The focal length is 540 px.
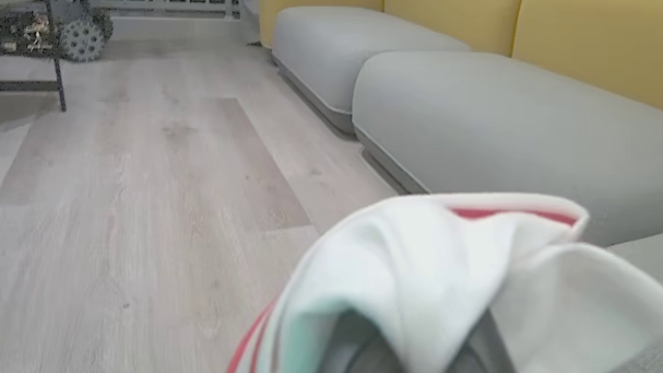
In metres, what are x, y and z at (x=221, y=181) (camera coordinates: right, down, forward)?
(-0.311, -0.019, 1.622)

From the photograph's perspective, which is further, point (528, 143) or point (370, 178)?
point (370, 178)

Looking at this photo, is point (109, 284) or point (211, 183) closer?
point (109, 284)

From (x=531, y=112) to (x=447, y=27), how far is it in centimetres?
130.9

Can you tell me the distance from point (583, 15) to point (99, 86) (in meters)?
2.029

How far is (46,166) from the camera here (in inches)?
66.61

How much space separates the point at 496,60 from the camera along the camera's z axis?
159.1 cm

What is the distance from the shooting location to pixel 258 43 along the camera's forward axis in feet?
11.847

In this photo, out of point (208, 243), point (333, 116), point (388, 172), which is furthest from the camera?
point (333, 116)

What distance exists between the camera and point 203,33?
145.22 inches

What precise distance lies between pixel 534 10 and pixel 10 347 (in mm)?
1702

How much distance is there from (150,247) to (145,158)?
551 mm

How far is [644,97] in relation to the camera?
1.321 m

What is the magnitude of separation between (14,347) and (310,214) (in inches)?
26.50

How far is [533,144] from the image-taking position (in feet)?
3.227

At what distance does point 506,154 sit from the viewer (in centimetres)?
103.2

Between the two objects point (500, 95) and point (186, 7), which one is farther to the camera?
point (186, 7)

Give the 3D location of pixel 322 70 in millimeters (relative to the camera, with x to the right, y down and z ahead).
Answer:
(-32, -438, 2037)

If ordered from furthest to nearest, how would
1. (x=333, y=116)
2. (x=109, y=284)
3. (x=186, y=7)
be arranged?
(x=186, y=7), (x=333, y=116), (x=109, y=284)

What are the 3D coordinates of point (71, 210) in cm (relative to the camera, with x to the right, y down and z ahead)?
(-63.6, 5.7, 145.3)

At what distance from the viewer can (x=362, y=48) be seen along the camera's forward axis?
5.955 feet

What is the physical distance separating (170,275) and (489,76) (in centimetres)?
90.5

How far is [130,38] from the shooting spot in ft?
11.636
